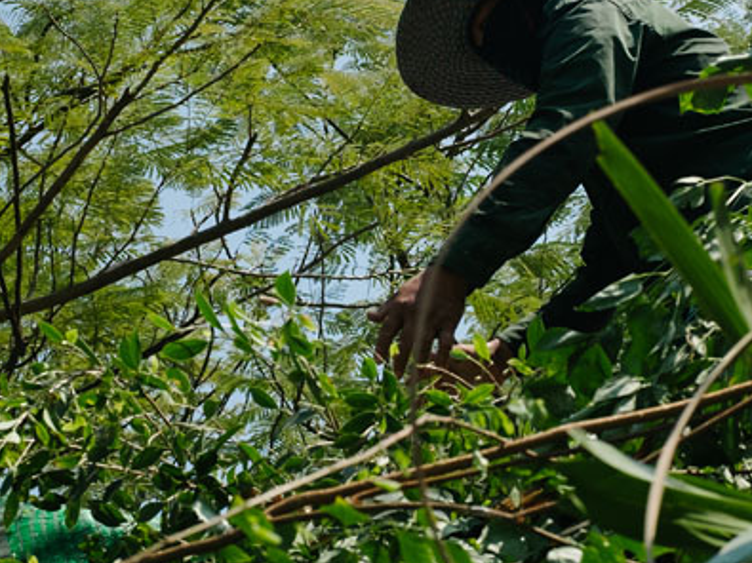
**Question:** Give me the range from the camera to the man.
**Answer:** 259 cm.

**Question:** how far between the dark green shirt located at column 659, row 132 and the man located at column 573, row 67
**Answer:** 18 cm.

